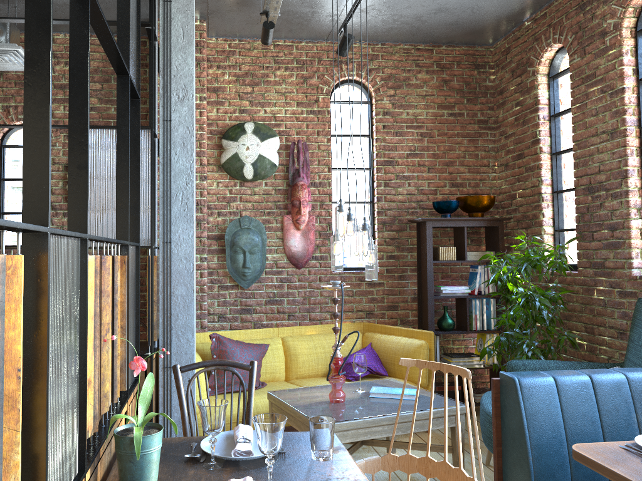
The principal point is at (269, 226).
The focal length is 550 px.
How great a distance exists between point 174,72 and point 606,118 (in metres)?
2.87

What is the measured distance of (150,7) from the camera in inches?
132

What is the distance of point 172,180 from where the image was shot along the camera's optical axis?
3.32 meters

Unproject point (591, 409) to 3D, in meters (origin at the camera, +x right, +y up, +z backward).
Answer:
(1.40, -0.80, -2.39)

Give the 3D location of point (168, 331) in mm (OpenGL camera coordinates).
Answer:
(-587, -620, -3267)

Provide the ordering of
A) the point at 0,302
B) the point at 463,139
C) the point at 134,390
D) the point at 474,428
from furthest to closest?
the point at 463,139, the point at 134,390, the point at 474,428, the point at 0,302

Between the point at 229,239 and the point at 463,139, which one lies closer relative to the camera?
the point at 229,239

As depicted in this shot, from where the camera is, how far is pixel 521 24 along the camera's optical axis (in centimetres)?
471

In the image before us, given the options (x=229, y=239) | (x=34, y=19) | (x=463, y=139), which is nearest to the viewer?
(x=34, y=19)

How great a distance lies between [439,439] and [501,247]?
67.6 inches

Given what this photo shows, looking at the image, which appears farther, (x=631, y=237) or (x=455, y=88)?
(x=455, y=88)

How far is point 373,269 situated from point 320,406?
2.86ft

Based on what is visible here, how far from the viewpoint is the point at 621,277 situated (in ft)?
11.7

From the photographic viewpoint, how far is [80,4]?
1445 millimetres

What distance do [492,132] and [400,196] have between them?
1.09m

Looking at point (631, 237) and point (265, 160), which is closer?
point (631, 237)

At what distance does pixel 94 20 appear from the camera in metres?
1.67

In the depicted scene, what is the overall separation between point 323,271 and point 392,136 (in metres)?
1.39

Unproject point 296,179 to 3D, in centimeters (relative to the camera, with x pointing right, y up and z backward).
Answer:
(25, 41, -482)

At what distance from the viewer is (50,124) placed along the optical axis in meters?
1.09

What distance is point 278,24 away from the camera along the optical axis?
4.67m

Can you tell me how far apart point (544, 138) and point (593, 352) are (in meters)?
1.71

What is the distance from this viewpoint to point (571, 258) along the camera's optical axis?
3903 mm
